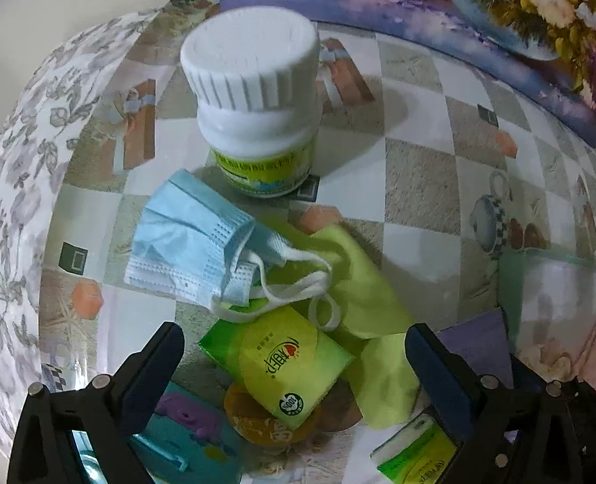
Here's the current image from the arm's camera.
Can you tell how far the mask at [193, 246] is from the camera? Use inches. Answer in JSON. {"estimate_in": 4.9}
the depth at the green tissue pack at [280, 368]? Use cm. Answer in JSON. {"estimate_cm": 11.1}
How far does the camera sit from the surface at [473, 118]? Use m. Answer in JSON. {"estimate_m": 0.188}
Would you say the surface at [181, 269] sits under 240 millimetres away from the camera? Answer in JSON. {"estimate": true}
